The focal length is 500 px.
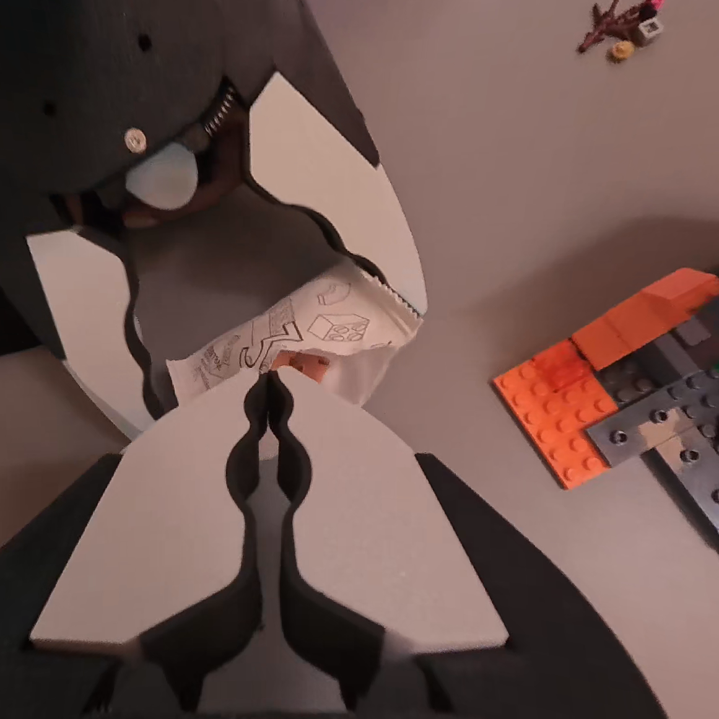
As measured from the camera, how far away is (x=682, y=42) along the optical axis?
263 millimetres

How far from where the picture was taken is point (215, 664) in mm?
67

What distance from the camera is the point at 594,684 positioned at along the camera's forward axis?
0.204 feet

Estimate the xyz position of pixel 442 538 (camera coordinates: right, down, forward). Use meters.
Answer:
(0.012, 0.029, 0.079)

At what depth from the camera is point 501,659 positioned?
0.063 meters

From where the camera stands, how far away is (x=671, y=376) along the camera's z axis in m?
0.199

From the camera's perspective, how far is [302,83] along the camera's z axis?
0.485ft

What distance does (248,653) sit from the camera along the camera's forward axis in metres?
0.173

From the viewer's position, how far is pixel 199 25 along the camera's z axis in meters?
0.132

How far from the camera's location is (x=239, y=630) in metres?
0.067
